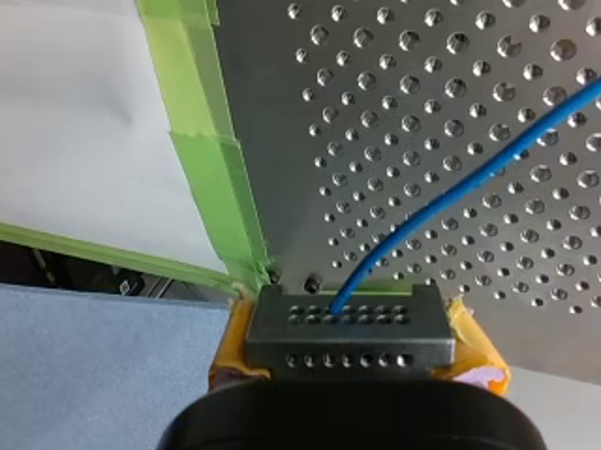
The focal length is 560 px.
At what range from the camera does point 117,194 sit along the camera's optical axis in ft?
1.31

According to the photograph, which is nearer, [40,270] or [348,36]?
[348,36]

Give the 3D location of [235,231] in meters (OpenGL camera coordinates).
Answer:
(-0.042, -0.004, -0.375)

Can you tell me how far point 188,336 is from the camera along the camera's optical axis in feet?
1.51

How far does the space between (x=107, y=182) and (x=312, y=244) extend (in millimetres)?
150

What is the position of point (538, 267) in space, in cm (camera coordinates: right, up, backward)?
(12.6, -2.2, -29.2)

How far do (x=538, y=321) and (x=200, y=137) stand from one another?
22.2 cm

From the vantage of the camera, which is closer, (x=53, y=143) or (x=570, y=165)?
(x=570, y=165)

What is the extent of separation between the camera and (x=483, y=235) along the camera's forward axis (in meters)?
0.29

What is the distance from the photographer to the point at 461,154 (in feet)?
0.86

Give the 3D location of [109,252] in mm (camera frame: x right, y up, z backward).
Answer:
(-152, -22, -466)

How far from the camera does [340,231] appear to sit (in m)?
0.33

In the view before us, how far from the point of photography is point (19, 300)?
18.79 inches

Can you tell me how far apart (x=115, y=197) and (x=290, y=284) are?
135 mm

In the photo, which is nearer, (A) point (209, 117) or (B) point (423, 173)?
(B) point (423, 173)

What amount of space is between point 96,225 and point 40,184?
0.158 feet

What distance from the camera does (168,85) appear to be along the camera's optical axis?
30.8 cm

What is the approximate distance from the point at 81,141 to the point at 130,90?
72 millimetres

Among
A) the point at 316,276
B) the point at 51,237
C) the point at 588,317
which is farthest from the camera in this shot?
the point at 51,237

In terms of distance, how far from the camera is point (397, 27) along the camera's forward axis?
23.4 cm

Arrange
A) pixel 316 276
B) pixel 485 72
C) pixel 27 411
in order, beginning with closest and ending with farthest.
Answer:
1. pixel 485 72
2. pixel 316 276
3. pixel 27 411

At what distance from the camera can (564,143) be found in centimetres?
23.9

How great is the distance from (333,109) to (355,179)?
0.04 meters
